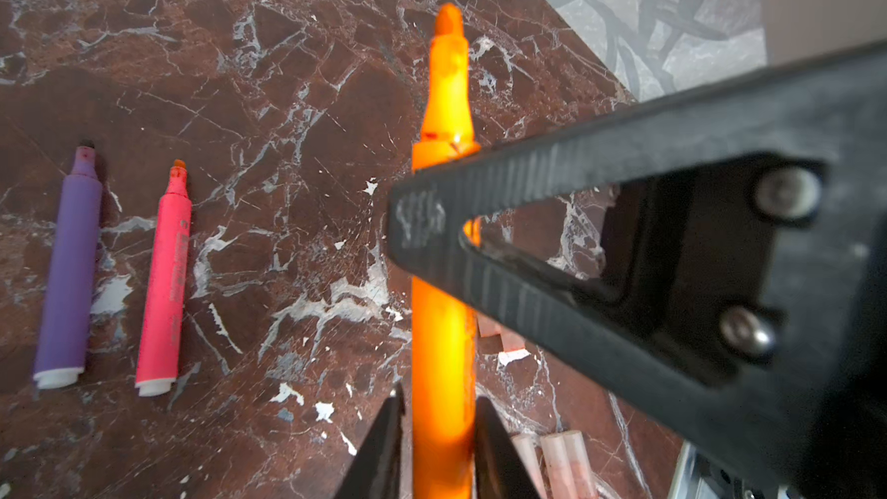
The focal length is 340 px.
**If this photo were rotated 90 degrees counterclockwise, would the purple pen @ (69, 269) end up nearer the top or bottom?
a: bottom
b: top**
a: bottom

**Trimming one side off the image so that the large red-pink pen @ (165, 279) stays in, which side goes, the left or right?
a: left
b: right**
b: right

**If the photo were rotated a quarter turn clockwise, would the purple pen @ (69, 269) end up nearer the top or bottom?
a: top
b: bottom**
a: top

